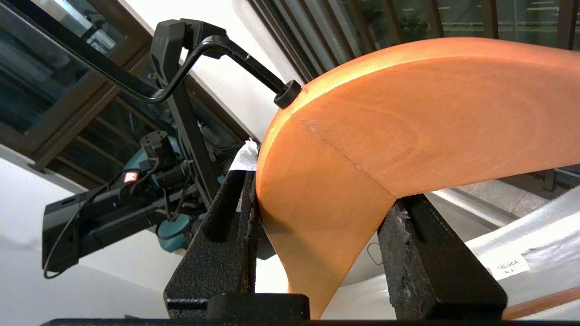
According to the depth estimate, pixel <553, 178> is 2.7 ft from the camera.
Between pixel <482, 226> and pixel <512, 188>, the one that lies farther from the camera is pixel <482, 226>.
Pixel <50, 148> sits 4.3 ft from the camera.
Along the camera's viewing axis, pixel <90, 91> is 4.2 ft out.
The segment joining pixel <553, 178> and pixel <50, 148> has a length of 6.2 ft.
